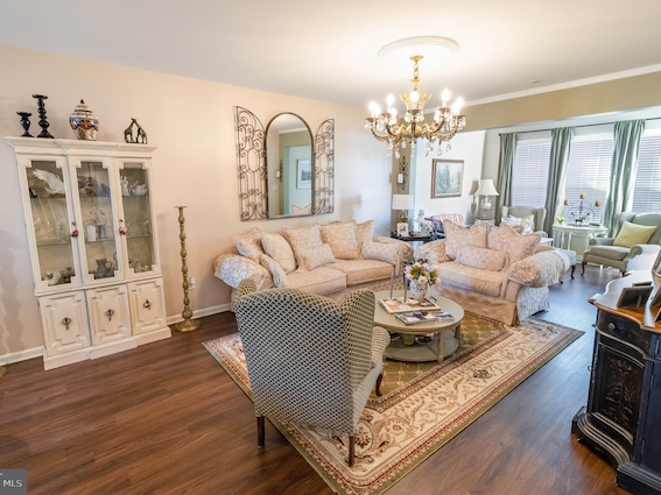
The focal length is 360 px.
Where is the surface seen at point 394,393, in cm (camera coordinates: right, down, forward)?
(47, 108, 267)

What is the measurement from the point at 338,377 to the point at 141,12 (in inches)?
102

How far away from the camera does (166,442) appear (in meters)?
2.18

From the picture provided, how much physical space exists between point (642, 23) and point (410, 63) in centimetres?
164

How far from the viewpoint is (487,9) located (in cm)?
233

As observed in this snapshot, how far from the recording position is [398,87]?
13.7ft

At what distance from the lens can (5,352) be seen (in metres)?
3.07

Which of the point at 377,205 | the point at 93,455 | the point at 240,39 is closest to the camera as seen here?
the point at 93,455

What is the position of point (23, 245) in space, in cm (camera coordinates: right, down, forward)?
(-270, -2, 305)

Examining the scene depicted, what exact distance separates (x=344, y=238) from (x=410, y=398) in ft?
8.63

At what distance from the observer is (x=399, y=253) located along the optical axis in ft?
15.5

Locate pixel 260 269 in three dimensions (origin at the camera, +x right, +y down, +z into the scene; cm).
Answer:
(-73, 23, 367)

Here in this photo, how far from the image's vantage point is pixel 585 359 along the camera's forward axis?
3215mm

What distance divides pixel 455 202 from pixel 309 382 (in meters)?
6.36

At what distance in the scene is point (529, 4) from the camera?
2263 mm

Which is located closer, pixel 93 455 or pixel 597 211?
pixel 93 455

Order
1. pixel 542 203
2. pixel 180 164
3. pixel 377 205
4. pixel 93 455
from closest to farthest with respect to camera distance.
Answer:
pixel 93 455, pixel 180 164, pixel 377 205, pixel 542 203

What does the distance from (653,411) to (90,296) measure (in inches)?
158

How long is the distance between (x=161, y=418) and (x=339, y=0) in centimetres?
295

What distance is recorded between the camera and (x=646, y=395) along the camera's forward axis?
180 centimetres

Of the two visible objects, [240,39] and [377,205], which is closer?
[240,39]

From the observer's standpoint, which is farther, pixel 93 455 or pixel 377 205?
pixel 377 205

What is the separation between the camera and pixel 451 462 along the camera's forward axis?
2.04 meters
